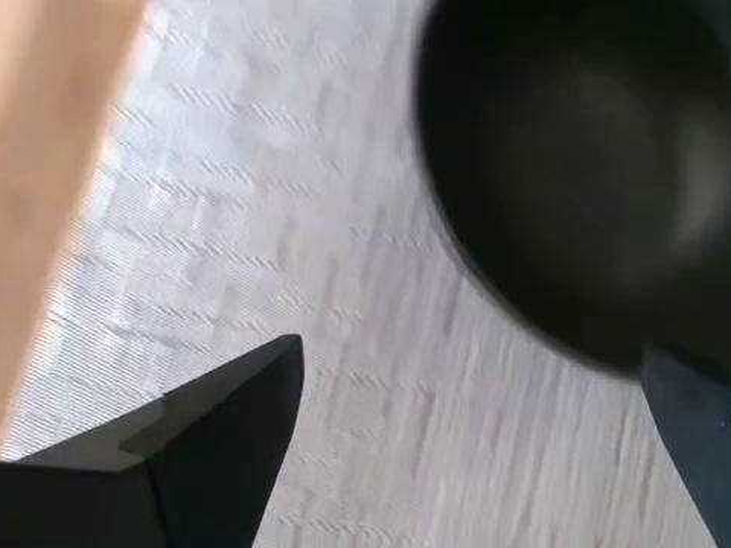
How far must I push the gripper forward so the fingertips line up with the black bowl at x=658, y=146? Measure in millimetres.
About 103 millimetres along the axis.
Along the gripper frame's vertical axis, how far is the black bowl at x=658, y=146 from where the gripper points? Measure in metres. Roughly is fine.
It's 0.04 metres up in the gripper's frame.
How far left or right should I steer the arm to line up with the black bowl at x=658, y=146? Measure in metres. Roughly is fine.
0.08 metres to the right.
